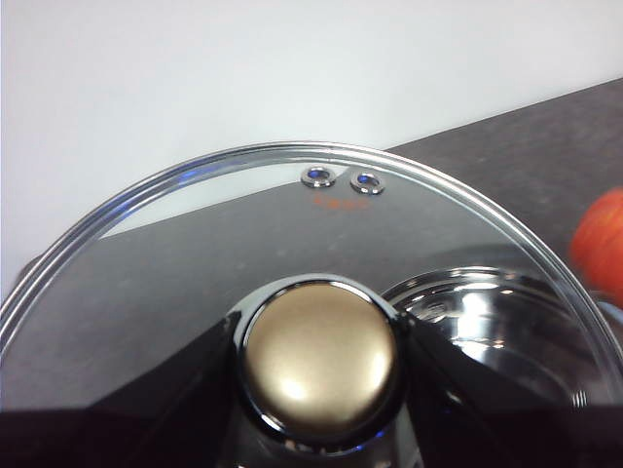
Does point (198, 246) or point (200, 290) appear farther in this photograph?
point (198, 246)

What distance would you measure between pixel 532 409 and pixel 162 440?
61mm

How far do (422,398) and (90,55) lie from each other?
0.708 m

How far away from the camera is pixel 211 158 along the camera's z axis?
0.666ft

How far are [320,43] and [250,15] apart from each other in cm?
11.9

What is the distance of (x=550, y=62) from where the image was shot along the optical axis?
2.837 ft

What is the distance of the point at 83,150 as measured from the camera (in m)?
0.709

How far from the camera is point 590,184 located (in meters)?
0.696

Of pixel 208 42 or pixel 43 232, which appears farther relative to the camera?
pixel 43 232

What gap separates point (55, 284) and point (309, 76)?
64.2cm

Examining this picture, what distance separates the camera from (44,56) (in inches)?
24.58

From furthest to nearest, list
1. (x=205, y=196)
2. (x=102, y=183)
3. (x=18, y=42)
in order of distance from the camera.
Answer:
(x=205, y=196), (x=102, y=183), (x=18, y=42)

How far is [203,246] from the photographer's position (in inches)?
29.02

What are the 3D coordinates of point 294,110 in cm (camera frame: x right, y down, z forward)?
(-4.3, -21.6, 77.3)

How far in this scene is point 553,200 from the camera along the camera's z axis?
683 millimetres

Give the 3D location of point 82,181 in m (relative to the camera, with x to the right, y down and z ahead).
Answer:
(-0.391, -0.087, 0.735)

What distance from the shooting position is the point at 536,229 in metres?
0.643
